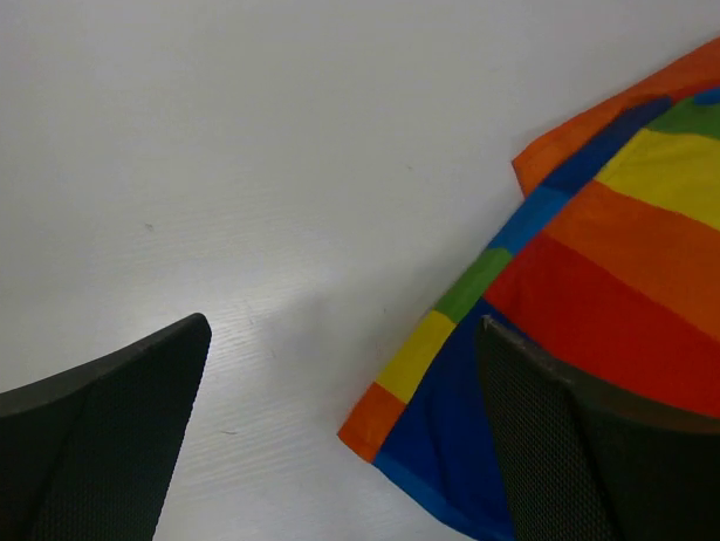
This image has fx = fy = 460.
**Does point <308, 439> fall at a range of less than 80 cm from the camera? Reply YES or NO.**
YES

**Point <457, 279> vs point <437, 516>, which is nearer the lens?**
point <437, 516>

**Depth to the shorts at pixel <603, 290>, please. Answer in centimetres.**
around 32.6 cm

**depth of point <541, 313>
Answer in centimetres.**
around 33.1 cm

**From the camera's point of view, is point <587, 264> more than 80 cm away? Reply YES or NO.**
NO

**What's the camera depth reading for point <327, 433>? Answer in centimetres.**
around 35.3 cm

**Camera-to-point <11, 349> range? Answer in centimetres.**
around 33.4 cm

